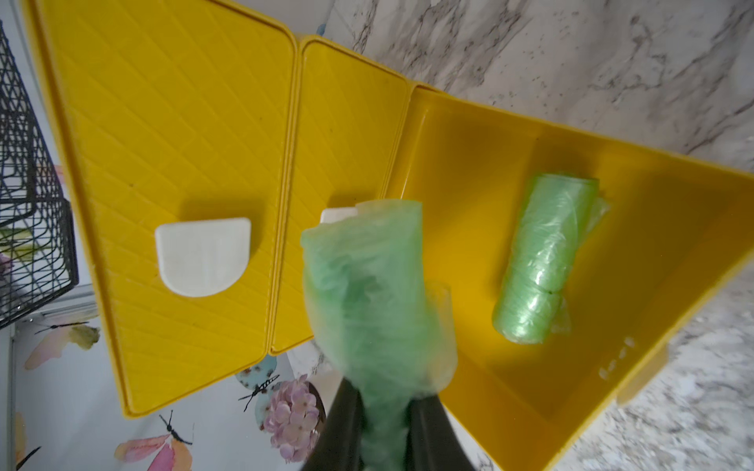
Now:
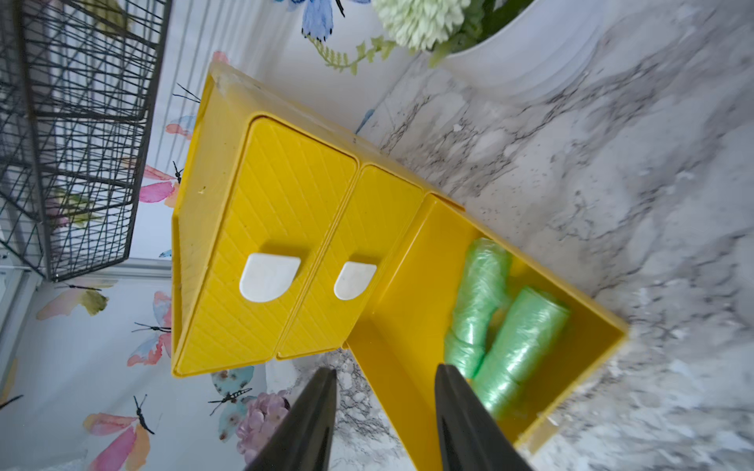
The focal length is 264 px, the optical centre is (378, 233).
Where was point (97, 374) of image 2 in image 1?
[114, 405]
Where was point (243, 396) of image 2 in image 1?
[273, 384]
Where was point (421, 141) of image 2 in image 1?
[392, 39]
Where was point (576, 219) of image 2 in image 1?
[637, 60]
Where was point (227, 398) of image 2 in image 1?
[257, 390]
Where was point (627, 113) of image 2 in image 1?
out of view
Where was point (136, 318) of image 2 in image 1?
hidden
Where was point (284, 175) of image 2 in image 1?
[159, 74]
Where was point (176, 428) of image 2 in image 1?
[213, 432]
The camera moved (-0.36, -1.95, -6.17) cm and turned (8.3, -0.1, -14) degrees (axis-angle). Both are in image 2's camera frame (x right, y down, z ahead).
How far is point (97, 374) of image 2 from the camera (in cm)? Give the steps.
Same point in image 1: (114, 405)
Lens distortion: small, but non-square pixels can throw off triangulation
Depth ≈ 47.7 cm
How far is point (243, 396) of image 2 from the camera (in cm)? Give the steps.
Same point in image 1: (273, 384)
Lens distortion: small, but non-square pixels can throw off triangulation
Depth ≈ 59.1 cm
